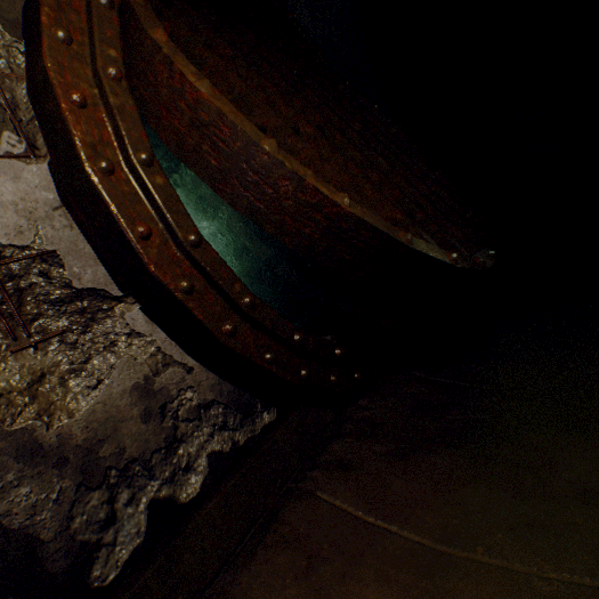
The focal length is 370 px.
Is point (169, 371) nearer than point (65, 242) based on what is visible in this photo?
No

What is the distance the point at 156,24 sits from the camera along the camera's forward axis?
148 centimetres

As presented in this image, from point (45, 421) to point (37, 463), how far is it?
13 centimetres

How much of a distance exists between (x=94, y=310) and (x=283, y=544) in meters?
1.19

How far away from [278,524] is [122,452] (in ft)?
2.32

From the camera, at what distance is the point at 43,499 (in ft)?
3.67

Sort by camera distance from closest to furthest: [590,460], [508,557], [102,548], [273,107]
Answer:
[102,548] → [508,557] → [590,460] → [273,107]

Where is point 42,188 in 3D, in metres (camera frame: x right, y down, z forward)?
(-0.97, -0.42, 1.39)

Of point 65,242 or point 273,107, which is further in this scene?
point 273,107

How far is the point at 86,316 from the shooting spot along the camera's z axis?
1.38 meters

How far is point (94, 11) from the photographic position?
144 cm

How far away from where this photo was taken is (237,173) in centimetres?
135

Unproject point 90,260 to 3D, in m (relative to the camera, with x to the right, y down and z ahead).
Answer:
(-0.83, -0.15, 1.45)

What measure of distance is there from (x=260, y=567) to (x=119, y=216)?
1.41 m

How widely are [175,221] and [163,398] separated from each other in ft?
2.40

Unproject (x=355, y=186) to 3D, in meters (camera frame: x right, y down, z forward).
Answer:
(0.29, -0.59, 1.92)

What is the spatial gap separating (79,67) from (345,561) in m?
2.12

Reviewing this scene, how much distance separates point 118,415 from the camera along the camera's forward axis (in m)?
1.36

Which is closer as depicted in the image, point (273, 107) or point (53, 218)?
point (53, 218)

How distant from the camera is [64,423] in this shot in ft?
4.00

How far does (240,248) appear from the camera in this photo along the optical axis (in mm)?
4751

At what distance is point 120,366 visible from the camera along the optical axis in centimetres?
142

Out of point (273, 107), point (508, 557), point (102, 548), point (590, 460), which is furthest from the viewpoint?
point (273, 107)
